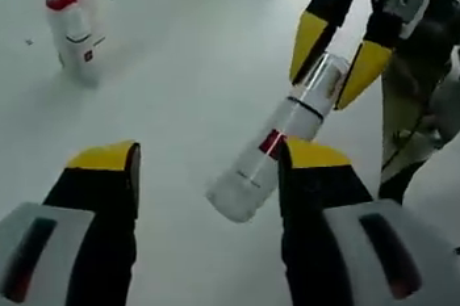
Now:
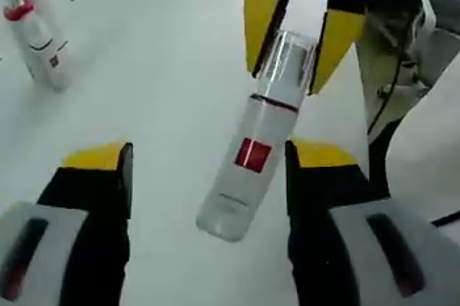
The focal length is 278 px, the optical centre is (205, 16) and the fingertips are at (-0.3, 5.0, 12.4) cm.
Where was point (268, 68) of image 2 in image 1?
[307, 79]
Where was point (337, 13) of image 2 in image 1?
[370, 45]
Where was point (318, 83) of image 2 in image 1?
[344, 101]
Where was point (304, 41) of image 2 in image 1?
[340, 64]
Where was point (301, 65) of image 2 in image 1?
[334, 83]
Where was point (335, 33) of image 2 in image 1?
[366, 61]
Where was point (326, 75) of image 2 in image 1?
[353, 96]
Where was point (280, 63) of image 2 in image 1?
[317, 77]
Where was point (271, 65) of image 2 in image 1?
[310, 77]
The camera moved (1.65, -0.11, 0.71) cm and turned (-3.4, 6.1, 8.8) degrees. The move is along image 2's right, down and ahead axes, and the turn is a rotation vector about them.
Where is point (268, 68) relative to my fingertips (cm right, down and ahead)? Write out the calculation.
Match in image 1: (307, 79)
Lens distortion: too large to triangulate
Estimated depth ≈ 14.4 cm
Right of the camera ≈ 3.4 cm
Down from the camera ≈ 2.8 cm
From the fingertips = (right, down, depth) − fingertips = (3.4, 2.8, 14.4) − (-0.3, 5.0, 12.4) = (3.7, -2.2, 2.0) cm
Between the fingers? no
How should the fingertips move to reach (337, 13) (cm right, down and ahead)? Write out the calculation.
Match in image 1: (370, 45)
Lens distortion: too large to triangulate
Estimated depth ≈ 13.3 cm
Right of the camera ≈ 6.8 cm
Down from the camera ≈ -0.2 cm
From the fingertips = (right, down, depth) − fingertips = (6.8, -0.2, 13.3) − (-0.3, 5.0, 12.4) = (7.1, -5.2, 0.9) cm
Between the fingers? no
